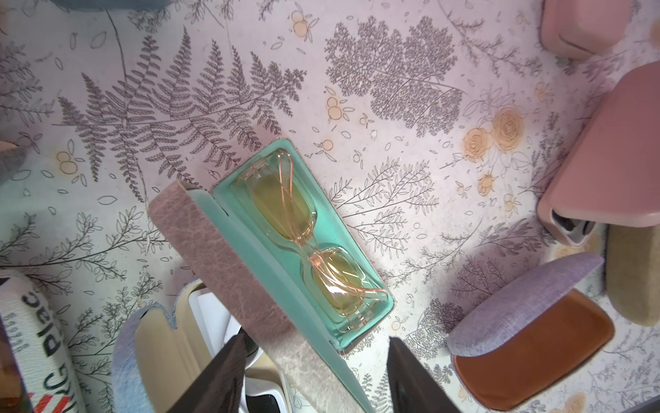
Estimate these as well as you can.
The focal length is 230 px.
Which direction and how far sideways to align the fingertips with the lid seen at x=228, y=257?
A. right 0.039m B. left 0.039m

B.

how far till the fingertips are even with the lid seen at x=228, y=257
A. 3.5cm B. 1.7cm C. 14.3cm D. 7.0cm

B.

